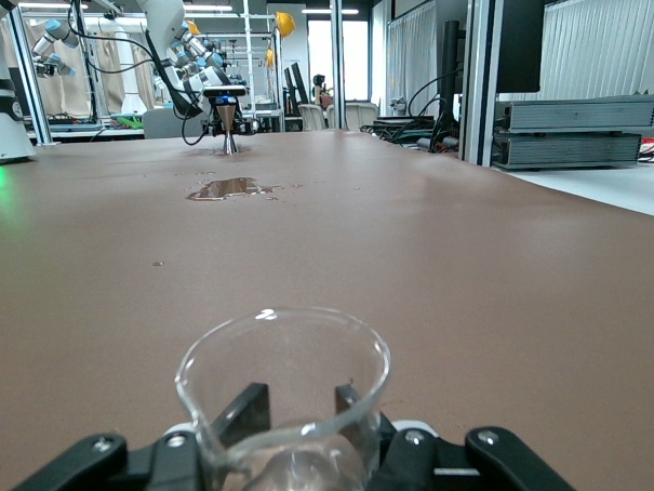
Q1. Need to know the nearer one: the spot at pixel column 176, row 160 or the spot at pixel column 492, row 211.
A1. The spot at pixel column 492, row 211.

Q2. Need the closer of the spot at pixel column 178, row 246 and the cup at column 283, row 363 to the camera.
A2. The cup at column 283, row 363.

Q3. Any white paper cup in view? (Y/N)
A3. N.

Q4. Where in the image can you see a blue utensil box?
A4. Not in frame.

